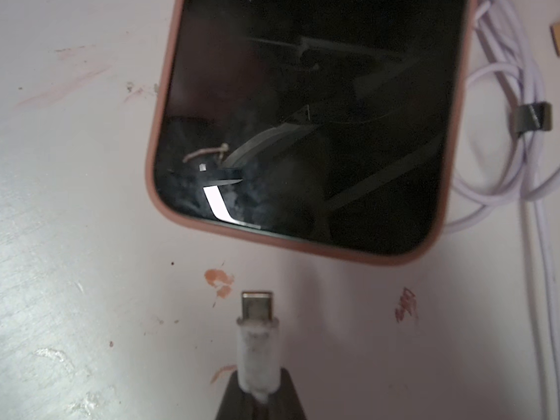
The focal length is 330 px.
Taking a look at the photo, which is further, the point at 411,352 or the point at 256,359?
the point at 411,352

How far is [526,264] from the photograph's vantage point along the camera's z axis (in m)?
0.195

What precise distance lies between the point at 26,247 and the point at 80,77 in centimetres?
6.4

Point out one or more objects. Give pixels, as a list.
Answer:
- cable [548, 267]

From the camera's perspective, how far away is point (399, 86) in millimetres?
85

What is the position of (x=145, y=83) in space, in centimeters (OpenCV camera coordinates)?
(-5.6, -4.9, 13.4)

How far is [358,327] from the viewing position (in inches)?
6.28

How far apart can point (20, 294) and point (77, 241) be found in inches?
1.02

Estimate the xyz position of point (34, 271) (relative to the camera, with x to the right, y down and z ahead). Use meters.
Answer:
(-0.092, 0.021, 0.118)

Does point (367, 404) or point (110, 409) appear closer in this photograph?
point (110, 409)

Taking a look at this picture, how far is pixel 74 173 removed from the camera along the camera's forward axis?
123 millimetres

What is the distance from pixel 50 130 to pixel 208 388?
115mm

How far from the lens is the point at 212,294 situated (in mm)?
139

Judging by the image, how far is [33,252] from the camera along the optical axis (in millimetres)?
118

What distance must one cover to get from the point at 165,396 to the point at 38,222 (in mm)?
80

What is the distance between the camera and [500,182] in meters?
0.192

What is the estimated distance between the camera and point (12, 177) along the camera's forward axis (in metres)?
0.117

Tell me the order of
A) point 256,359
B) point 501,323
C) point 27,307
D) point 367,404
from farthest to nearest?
point 501,323
point 367,404
point 27,307
point 256,359
